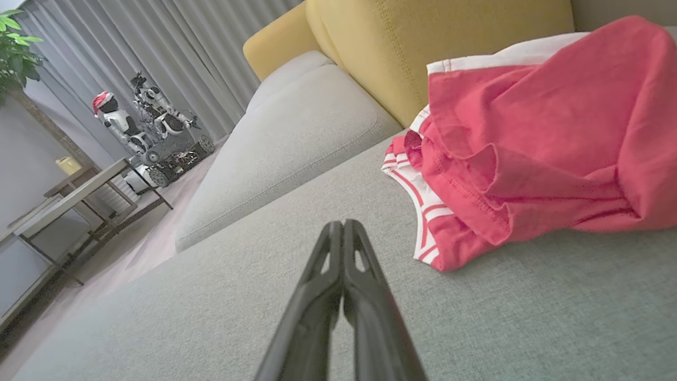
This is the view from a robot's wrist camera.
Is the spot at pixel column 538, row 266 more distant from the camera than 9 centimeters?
Yep.
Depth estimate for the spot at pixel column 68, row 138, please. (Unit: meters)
3.08 meters.
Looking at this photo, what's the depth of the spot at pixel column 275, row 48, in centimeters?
275 centimeters.
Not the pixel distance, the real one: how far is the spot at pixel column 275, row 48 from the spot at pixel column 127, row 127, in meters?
1.86 meters.
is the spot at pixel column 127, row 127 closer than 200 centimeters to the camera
Nope.
